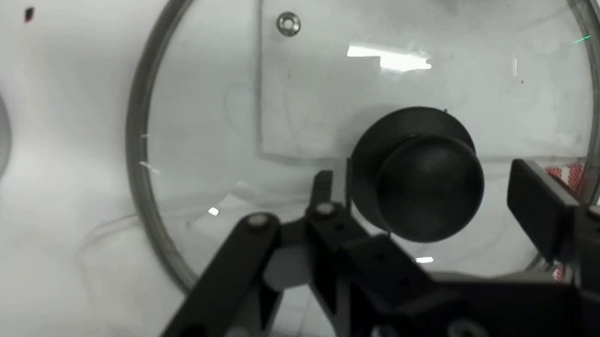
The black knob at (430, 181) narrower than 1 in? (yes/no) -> no
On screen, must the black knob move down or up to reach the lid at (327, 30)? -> up
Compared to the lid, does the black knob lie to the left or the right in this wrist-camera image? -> right
